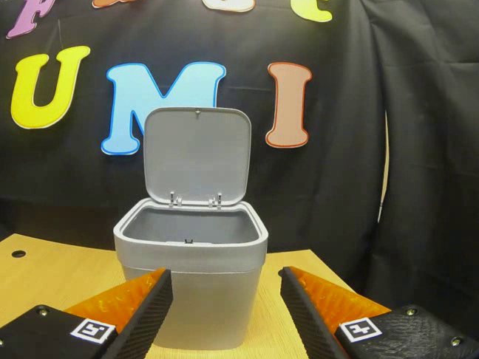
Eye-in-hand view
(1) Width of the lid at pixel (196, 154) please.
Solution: Measured across, the lid at pixel (196, 154) comes to 18.8 centimeters.
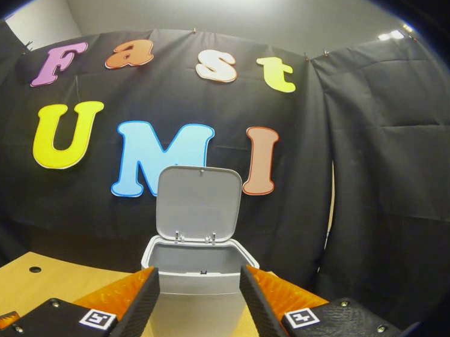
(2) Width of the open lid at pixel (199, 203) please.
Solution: Measured across, the open lid at pixel (199, 203) comes to 18.7 centimeters.
